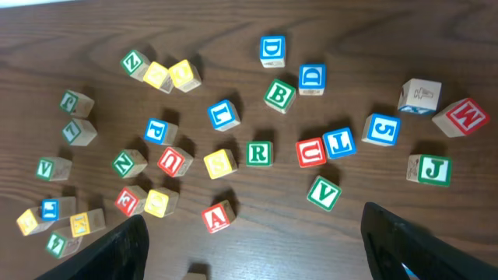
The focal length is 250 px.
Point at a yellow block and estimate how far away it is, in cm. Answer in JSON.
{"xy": [156, 74], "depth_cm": 34.8}
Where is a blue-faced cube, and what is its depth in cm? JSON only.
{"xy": [222, 112], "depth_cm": 32.3}
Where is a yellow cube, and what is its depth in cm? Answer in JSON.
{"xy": [219, 160], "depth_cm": 31.9}
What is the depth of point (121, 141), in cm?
38.8
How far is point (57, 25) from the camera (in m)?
0.44
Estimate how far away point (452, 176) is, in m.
0.29
